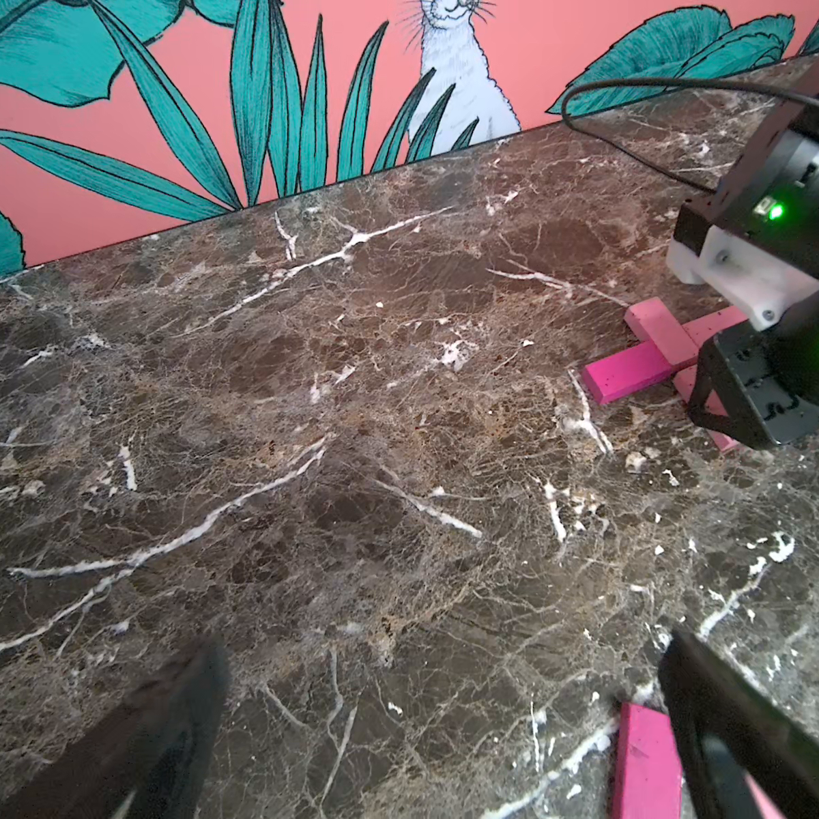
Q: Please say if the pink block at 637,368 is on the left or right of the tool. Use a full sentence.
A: For alignment with the pink block at 637,368, the direction of travel is right.
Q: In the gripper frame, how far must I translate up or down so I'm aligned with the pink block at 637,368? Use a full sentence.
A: For the arm to point straight at the pink block at 637,368, its up/down shift in the gripper frame is 5.3 centimetres down.
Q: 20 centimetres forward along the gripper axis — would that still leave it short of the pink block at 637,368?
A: yes
